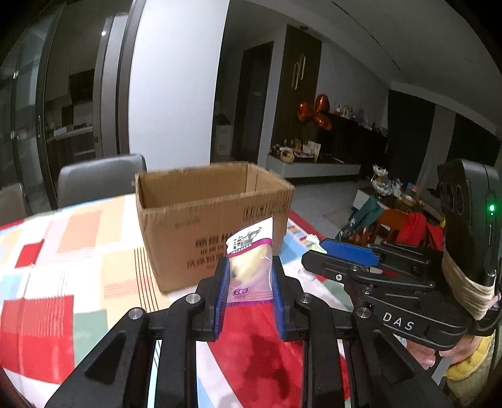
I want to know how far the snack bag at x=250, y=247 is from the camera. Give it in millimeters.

117 millimeters

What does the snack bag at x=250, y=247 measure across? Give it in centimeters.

2.5 centimeters

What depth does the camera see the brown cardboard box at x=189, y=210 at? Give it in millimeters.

219 millimeters

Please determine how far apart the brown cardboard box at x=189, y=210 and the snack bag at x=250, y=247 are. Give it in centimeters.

12.6 centimeters

